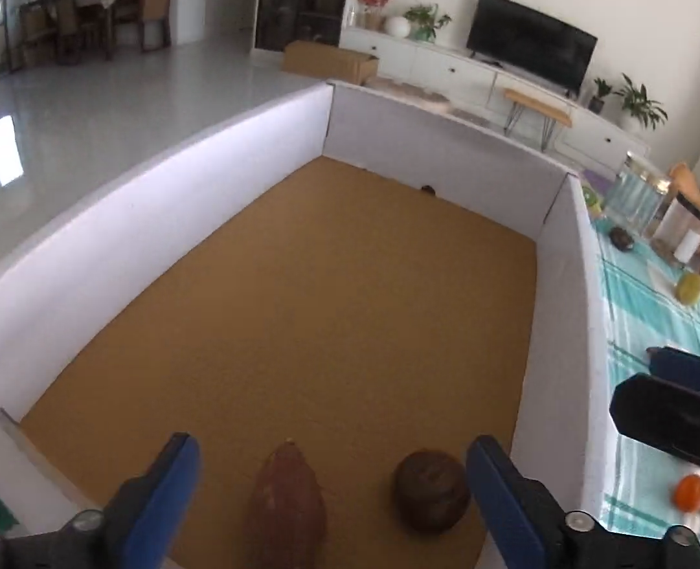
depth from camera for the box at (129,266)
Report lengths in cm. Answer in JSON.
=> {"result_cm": 24.5}
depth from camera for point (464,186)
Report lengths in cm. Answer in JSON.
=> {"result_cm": 42.5}
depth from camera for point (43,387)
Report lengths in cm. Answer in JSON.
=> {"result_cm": 19.0}
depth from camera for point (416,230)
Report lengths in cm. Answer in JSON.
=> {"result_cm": 38.3}
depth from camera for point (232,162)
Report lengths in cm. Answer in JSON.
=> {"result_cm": 31.4}
